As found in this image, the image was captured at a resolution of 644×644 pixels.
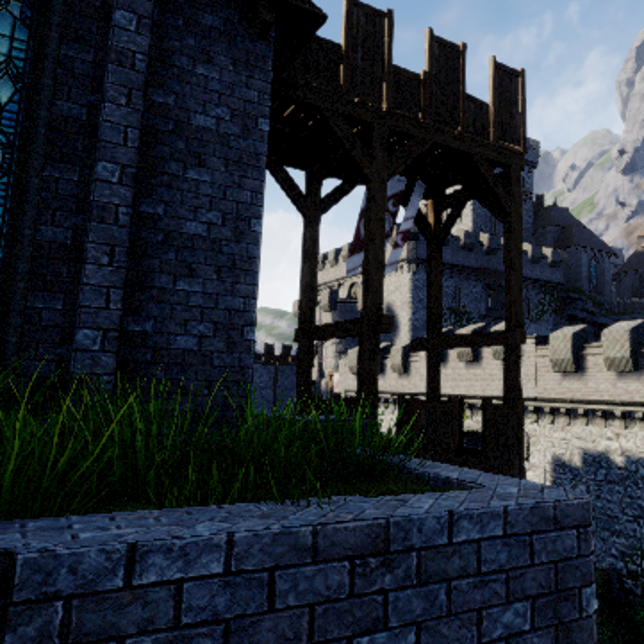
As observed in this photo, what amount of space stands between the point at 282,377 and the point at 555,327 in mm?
29049

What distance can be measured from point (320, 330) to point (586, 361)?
60.2ft

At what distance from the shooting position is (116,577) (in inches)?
98.2

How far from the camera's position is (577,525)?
3771 mm

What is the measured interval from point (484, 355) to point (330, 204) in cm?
2098

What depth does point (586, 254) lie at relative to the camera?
202 ft

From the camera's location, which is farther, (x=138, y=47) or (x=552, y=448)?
(x=552, y=448)

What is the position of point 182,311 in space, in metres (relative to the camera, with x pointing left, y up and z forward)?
(1.76, 0.16, 7.41)

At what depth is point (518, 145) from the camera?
13173mm

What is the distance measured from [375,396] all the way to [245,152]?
5213mm

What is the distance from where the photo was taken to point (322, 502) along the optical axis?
323 centimetres

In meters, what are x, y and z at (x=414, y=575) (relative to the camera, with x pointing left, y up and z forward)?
(-0.51, -1.37, 3.16)

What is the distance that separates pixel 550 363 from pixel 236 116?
24.4 meters

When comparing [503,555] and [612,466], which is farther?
[612,466]

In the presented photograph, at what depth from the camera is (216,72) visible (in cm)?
785

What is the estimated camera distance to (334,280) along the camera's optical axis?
6318 centimetres

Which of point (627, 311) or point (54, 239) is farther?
point (627, 311)

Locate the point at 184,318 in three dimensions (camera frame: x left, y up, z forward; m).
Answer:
(1.73, 0.07, 7.41)

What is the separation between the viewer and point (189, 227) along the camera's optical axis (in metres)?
7.53

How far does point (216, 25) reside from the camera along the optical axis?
790cm

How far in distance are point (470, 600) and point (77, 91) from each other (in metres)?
6.71

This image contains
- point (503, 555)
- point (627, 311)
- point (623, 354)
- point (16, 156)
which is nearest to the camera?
point (503, 555)

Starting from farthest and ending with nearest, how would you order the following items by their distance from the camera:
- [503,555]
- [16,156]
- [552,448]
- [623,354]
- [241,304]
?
[552,448]
[623,354]
[241,304]
[16,156]
[503,555]
